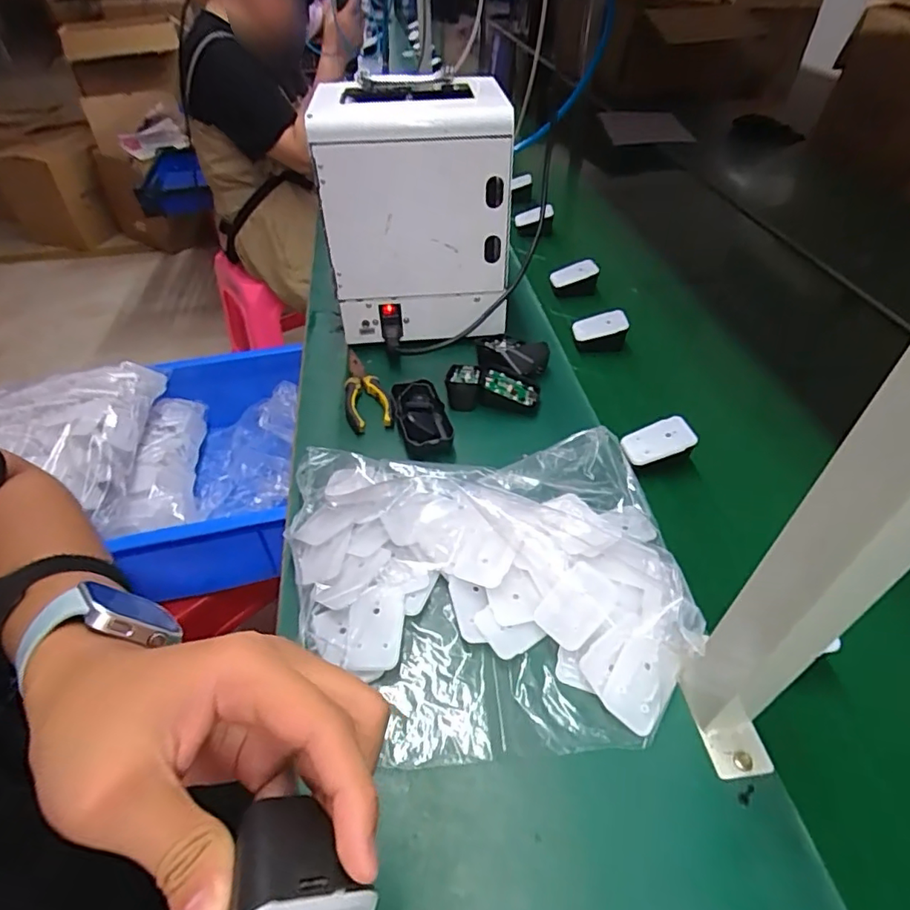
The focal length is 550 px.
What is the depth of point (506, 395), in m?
0.624
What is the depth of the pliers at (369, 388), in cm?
66.3
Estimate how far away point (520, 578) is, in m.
0.430
